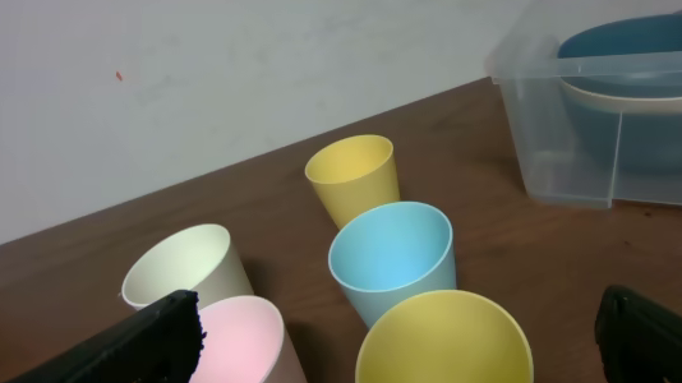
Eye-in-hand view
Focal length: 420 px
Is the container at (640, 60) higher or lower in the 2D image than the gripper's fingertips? higher
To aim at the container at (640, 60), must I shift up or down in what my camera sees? up
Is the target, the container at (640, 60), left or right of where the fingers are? right
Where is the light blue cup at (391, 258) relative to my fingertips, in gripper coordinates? 0.1 in right, 4.7 in down, 6.5 in forward
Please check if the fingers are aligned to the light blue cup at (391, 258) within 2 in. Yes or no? no
